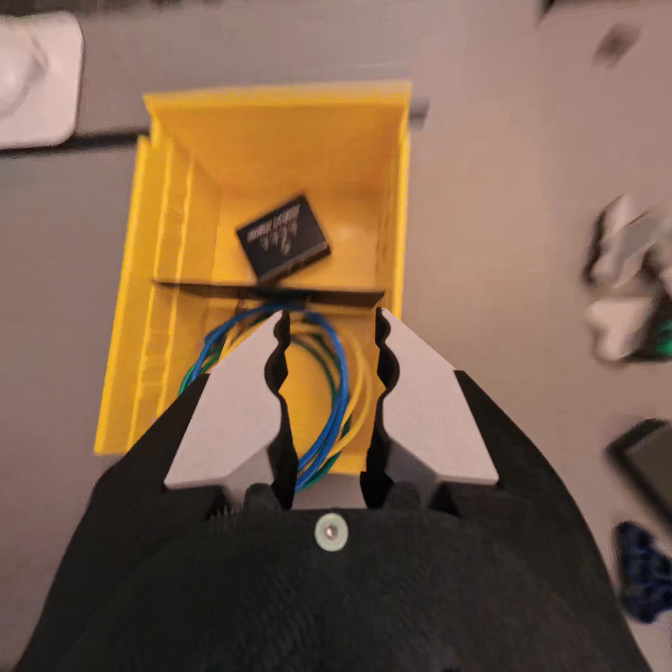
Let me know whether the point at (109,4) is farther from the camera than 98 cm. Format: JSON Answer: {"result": true}
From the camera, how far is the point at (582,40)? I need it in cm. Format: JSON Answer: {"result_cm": 33.0}
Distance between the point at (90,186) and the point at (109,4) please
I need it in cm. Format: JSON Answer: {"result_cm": 174.3}
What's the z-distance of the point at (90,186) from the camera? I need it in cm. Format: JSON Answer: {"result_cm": 34.7}
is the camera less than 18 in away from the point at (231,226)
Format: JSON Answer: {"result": true}
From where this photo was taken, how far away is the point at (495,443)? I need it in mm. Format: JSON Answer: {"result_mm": 71}
